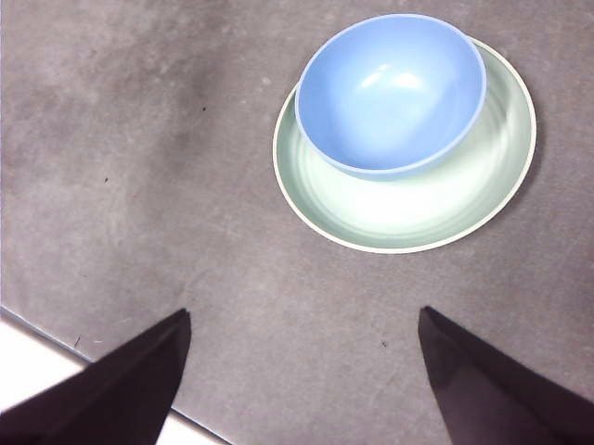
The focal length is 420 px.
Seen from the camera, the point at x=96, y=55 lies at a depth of 49.3cm.
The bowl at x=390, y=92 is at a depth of 37.4cm.
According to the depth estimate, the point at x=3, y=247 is 43.2cm from the camera.
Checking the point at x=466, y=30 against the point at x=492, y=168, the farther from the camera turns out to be the point at x=466, y=30.
